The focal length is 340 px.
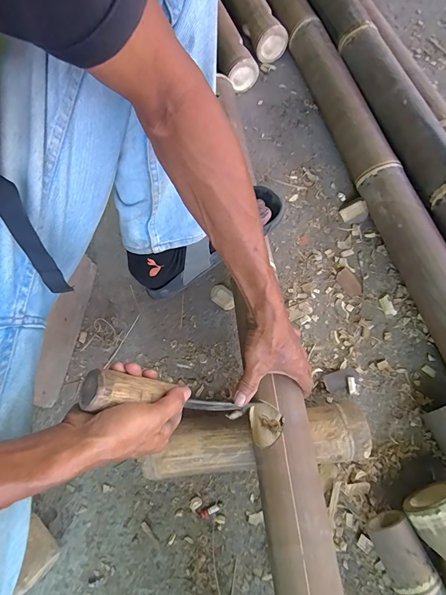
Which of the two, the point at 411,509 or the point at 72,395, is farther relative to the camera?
the point at 72,395

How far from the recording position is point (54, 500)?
0.551 meters

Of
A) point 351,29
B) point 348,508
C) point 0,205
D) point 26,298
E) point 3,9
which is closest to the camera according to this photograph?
point 3,9

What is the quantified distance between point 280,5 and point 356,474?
1.059 m

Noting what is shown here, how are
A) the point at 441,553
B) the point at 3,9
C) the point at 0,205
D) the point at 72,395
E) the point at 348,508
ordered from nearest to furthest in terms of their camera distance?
the point at 3,9 < the point at 0,205 < the point at 441,553 < the point at 348,508 < the point at 72,395

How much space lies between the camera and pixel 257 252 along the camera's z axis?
36.0cm

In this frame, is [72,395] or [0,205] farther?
[72,395]

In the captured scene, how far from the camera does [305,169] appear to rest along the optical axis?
29.09 inches

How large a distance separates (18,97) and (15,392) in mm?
279

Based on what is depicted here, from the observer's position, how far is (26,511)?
1.106 feet

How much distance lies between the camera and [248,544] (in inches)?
19.95

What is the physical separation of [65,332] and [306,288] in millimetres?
455

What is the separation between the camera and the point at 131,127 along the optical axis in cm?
35.8

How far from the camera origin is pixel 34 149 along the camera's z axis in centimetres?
28.8

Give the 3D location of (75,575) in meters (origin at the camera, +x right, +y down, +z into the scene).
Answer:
(-0.226, 0.424, 0.514)

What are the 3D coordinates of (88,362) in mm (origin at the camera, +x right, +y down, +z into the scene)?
(-252, 122, 630)

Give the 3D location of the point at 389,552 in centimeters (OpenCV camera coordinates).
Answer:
(22.1, 33.7, 44.7)

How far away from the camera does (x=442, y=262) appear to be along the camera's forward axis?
0.554m

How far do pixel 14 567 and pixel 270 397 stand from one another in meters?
0.319

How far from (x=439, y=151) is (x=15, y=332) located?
2.399 feet

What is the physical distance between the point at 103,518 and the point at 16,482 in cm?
33.2

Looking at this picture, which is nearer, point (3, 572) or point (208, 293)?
point (3, 572)

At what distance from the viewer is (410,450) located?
1.764 feet
